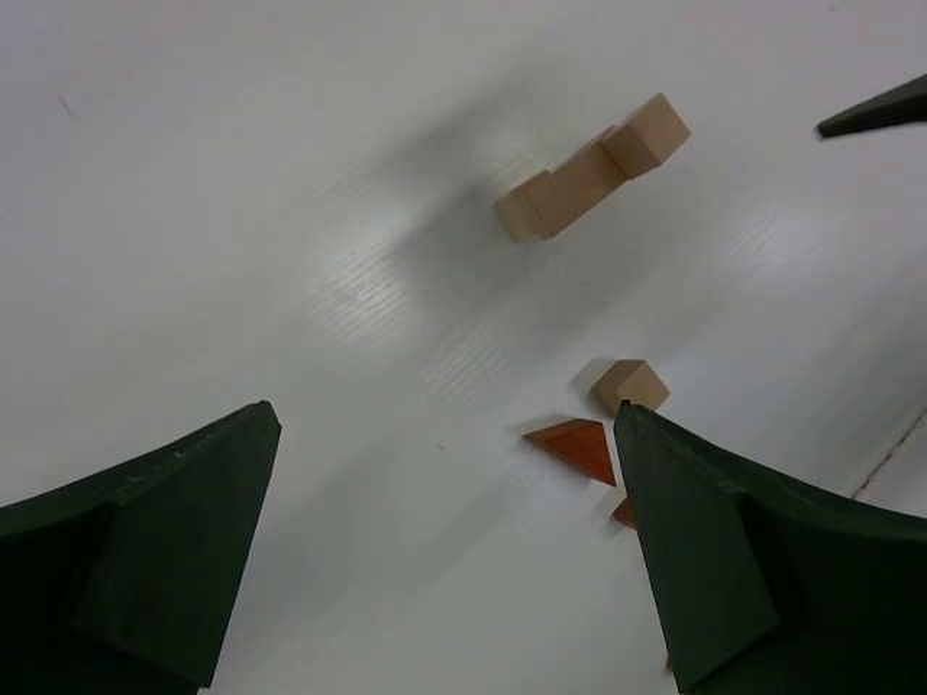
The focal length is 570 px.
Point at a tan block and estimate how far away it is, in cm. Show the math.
Pixel: (632, 382)
Edge pixels: (608, 411), (653, 370)
Apparent size = √((653 − 608)² + (411 − 370)²) = 61 px
Actual size ≈ 3.9 cm
Depth = focal length × actual size / apparent size = 570 × 3.9 / 61 = 36.4 cm
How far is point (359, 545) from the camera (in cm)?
32.6
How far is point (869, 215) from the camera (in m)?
0.457
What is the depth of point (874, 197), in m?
0.460
